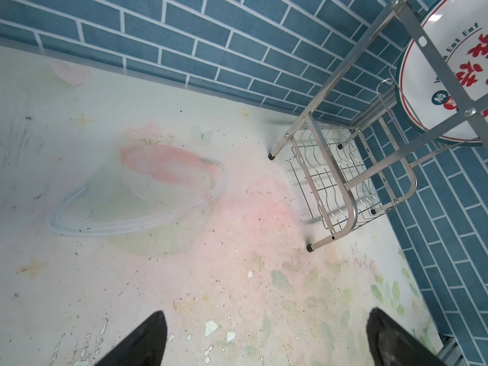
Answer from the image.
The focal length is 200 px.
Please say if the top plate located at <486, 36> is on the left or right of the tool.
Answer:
Right.
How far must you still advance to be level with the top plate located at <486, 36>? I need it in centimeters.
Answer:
Roughly 26.8 cm.
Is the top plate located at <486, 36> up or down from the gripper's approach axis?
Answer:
Up.
